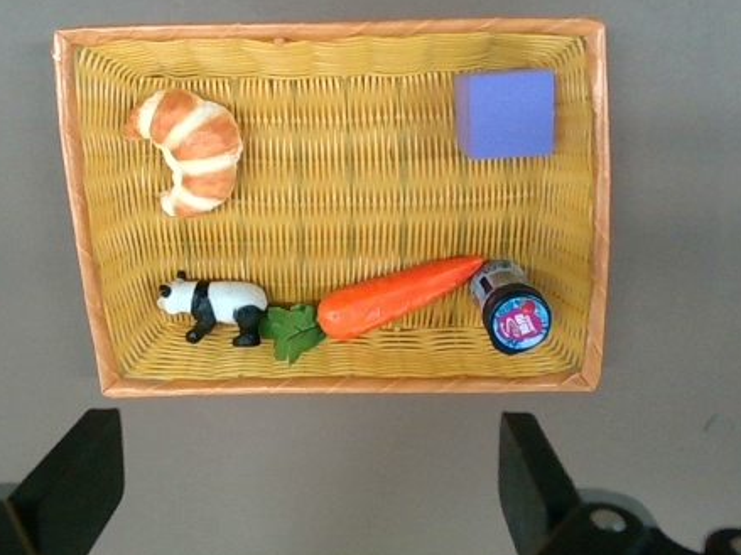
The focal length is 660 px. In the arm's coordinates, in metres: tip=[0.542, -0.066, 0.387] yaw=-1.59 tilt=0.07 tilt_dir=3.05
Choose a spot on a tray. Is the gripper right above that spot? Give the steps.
Tray: at (358, 188)
Spot straight below the gripper: (341, 205)
Offset right in the picture ~ 0.014 m
Offset up in the picture ~ 0.014 m
Picture right, in the arm's axes = (cos(yaw), sin(yaw)) = (cos(-1.59), sin(-1.59)) = (-0.019, -1.000)
Picture up, in the arm's axes = (-sin(yaw), cos(yaw)) = (1.000, -0.019)
Move = offset right * picture right + offset up * picture up = 0.014 * (-0.019, -1.000) + 0.014 * (1.000, -0.019) = (0.014, -0.014) m
New position = tip + move = (0.542, -0.066) + (0.014, -0.014) = (0.556, -0.080) m
Length of the move = sqrt(0.014**2 + (-0.014)**2) = 0.01980 m
Lined up (within 0.02 m)? 0.01980 < 0.02, so yes
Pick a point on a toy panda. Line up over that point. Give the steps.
Toy panda: at (216, 302)
Spot straight below the gripper: (341, 205)
Offset right in the picture ~ -0.103 m
Offset up in the picture ~ -0.074 m
Picture right, in the arm's axes = (cos(yaw), sin(yaw)) = (cos(-1.59), sin(-1.59)) = (-0.019, -1.000)
Picture up, in the arm's axes = (-sin(yaw), cos(yaw)) = (1.000, -0.019)
Move = offset right * picture right + offset up * picture up = -0.103 * (-0.019, -1.000) + (-0.074) * (1.000, -0.019) = (-0.072, 0.104) m
New position = tip + move = (0.542, -0.066) + (-0.072, 0.104) = (0.470, 0.038) m
Length of the move = sqrt((-0.072)**2 + 0.104**2) = 0.126 m
Lined up already (within 0.02 m)? 0.126 >= 0.02, so no
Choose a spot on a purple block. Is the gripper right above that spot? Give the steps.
Purple block: at (505, 108)
Spot straight below the gripper: (341, 205)
Offset right in the picture ~ 0.119 m
Offset up in the picture ~ 0.079 m
Picture right, in the arm's axes = (cos(yaw), sin(yaw)) = (cos(-1.59), sin(-1.59)) = (-0.019, -1.000)
Picture up, in the arm's axes = (-sin(yaw), cos(yaw)) = (1.000, -0.019)
Move = offset right * picture right + offset up * picture up = 0.119 * (-0.019, -1.000) + 0.079 * (1.000, -0.019) = (0.077, -0.121) m
New position = tip + move = (0.542, -0.066) + (0.077, -0.121) = (0.619, -0.187) m
Length of the move = sqrt(0.077**2 + (-0.121)**2) = 0.143 m
Lined up (within 0.02 m)? 0.143 >= 0.02, so no
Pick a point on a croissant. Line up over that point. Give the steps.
Croissant: at (194, 130)
Spot straight below the gripper: (341, 205)
Offset right in the picture ~ -0.107 m
Offset up in the picture ~ 0.066 m
Picture right, in the arm's axes = (cos(yaw), sin(yaw)) = (cos(-1.59), sin(-1.59)) = (-0.019, -1.000)
Picture up, in the arm's axes = (-sin(yaw), cos(yaw)) = (1.000, -0.019)
Move = offset right * picture right + offset up * picture up = -0.107 * (-0.019, -1.000) + 0.066 * (1.000, -0.019) = (0.068, 0.106) m
New position = tip + move = (0.542, -0.066) + (0.068, 0.106) = (0.610, 0.040) m
Length of the move = sqrt(0.068**2 + 0.106**2) = 0.126 m
Lined up already (within 0.02 m)? 0.126 >= 0.02, so no
